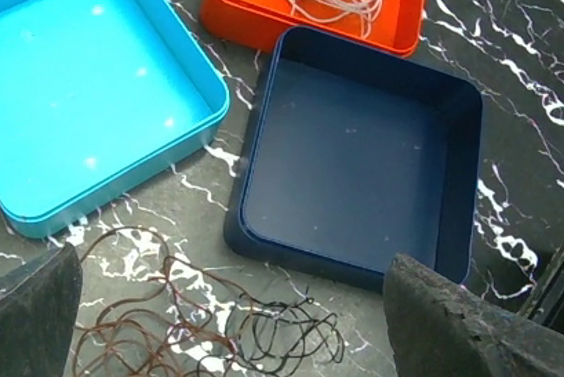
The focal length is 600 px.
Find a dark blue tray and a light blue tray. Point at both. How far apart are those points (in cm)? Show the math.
Dark blue tray: at (355, 191), depth ≈ 51.1 cm
Light blue tray: at (82, 94), depth ≈ 48.3 cm
Difference in the image plane ≈ 24.0 cm
Depth difference = 51.1 - 48.3 = 2.8 cm
Total distance = sqrt(difference in the image plane^2 + depth difference^2) = sqrt(24.0^2 + 2.8^2) = 24.2 cm
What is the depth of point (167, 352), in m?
0.441
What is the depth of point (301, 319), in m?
0.471
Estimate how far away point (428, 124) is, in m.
0.545
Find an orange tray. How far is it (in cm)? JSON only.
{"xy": [244, 14], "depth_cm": 49.0}
